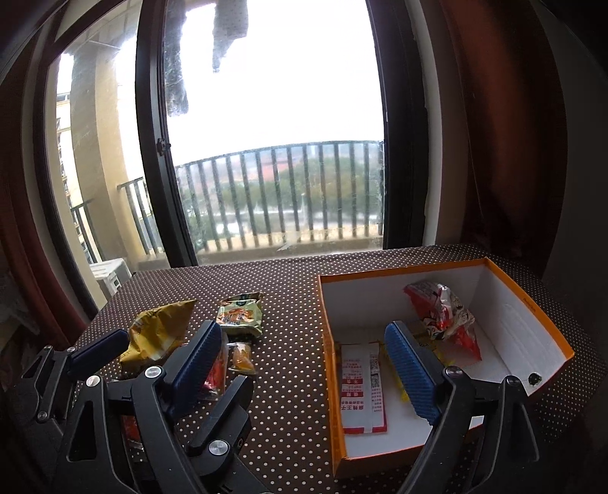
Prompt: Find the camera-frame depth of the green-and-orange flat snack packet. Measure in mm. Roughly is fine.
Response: I'd estimate 377 millimetres.

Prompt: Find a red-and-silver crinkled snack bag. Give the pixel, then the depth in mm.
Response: x=443, y=317, 253 millimetres

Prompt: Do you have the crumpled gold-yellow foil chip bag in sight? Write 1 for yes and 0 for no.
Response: 1

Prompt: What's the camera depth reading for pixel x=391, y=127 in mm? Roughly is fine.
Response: Close to 564 millimetres.

